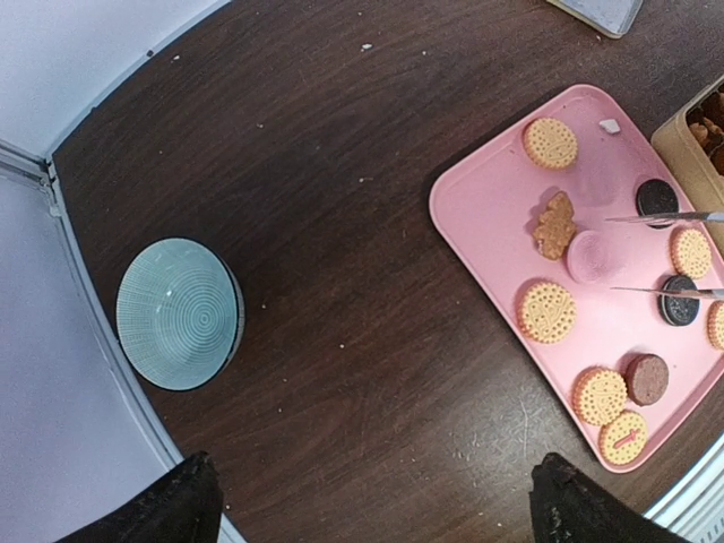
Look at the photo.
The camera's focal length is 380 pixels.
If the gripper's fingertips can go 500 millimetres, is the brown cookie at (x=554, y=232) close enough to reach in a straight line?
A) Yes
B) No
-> A
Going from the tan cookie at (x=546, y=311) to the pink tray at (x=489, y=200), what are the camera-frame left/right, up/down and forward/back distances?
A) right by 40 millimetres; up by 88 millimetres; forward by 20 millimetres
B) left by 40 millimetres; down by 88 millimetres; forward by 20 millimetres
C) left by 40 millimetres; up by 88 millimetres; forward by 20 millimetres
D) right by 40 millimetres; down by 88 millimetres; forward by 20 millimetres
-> C
